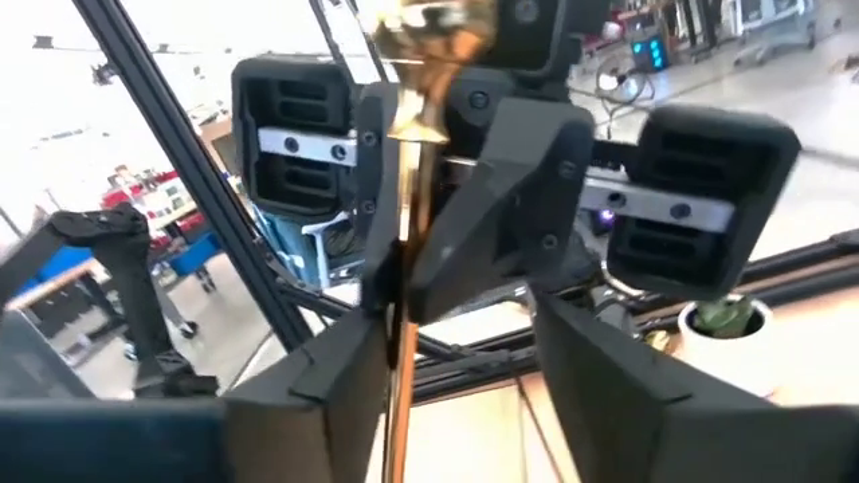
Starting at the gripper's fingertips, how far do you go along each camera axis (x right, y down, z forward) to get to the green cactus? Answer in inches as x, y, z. 10.9, 2.3, 12.2
